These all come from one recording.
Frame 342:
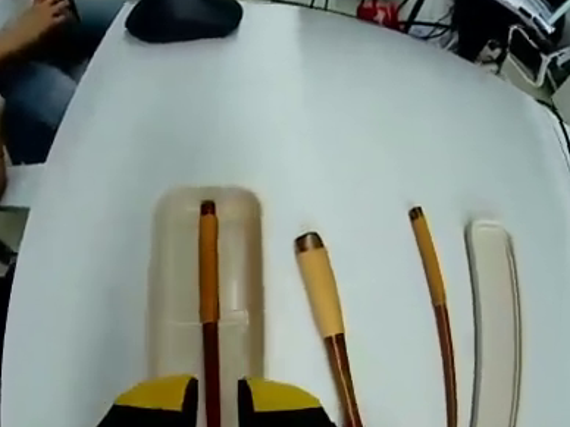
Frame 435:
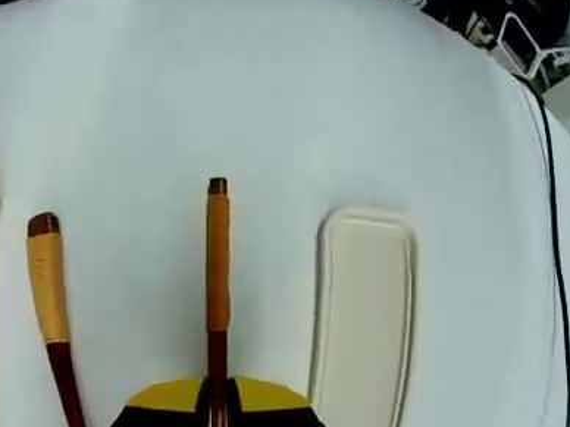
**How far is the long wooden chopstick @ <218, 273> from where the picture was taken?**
The long wooden chopstick @ <218, 273> sits about 120 millimeters away.

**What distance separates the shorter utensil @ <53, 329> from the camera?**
About 91 millimeters from the camera.

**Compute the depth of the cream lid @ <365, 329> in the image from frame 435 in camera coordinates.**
I'd say 136 millimeters.

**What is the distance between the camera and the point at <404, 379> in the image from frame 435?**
137 millimeters from the camera.

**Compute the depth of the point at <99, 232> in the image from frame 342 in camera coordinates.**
About 147 millimeters from the camera.

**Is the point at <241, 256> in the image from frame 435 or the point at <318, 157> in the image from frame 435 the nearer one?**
The point at <241, 256> in the image from frame 435, I think.

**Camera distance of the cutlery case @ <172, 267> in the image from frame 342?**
The camera is 147 millimeters from the cutlery case @ <172, 267> in the image from frame 342.

